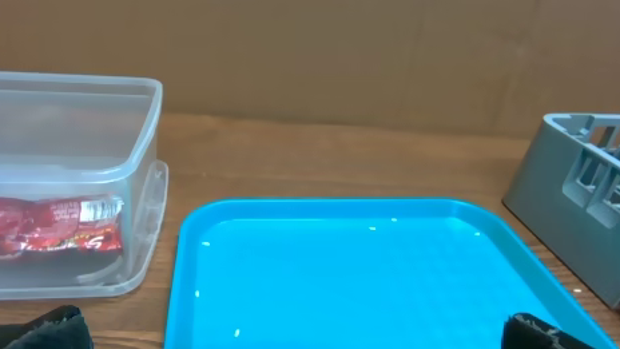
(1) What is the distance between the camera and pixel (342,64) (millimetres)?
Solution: Close to 587 millimetres.
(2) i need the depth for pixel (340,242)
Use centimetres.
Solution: It's roughly 38.8 centimetres from the lens.
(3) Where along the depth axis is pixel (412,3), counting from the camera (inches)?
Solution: The camera is 21.7 inches from pixel (412,3).
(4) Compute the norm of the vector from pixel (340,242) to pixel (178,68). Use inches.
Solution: Close to 13.6 inches.
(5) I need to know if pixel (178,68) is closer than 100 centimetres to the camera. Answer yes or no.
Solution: Yes
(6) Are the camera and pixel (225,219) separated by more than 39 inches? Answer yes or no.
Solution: No
